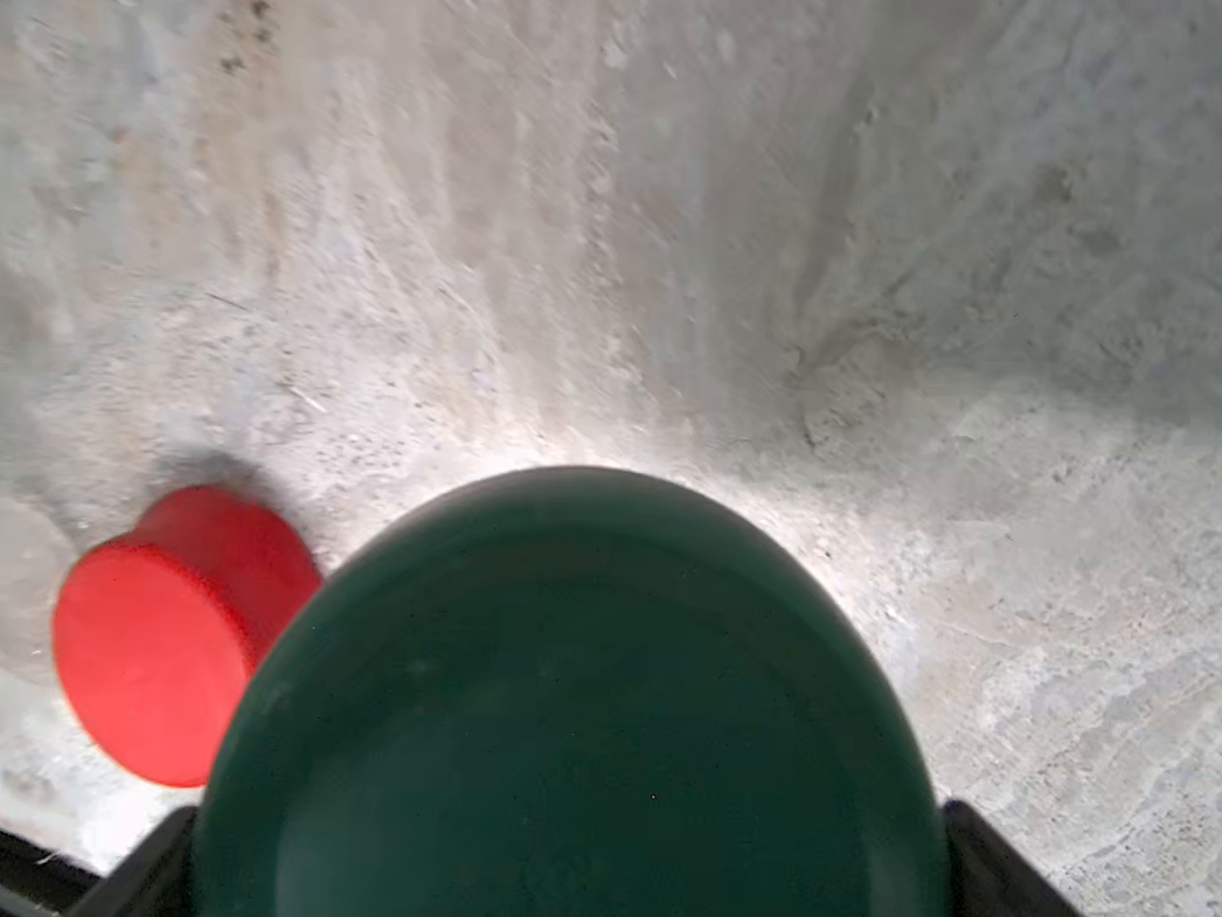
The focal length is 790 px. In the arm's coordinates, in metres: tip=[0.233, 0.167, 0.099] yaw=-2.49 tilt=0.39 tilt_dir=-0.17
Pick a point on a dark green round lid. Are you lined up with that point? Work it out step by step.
Dark green round lid: at (571, 872)
Where the gripper would land: (561, 848)
Error right in the image ≈ 0.006 m
Error up in the image ≈ 0.011 m (measured parallel to the ground, though from here the point appears below the landing spot)
Image right, in the arm's axes = (cos(yaw), sin(yaw)) = (cos(-2.49), sin(-2.49)) = (-0.795, -0.606)
Image up, in the arm's axes = (-sin(yaw), cos(yaw)) = (0.606, -0.795)
Move = error right · image right + error up · image up = 0.006 · (-0.795, -0.606) + 0.011 · (0.606, -0.795) = (0.002, -0.012) m
Target = tip + move = (0.233, 0.167) + (0.002, -0.012) = (0.235, 0.155) m
Length of the move = √(0.002² + (-0.012)²) = 0.012 m
Lined up (within 0.02 m)? 0.012 < 0.02, so yes
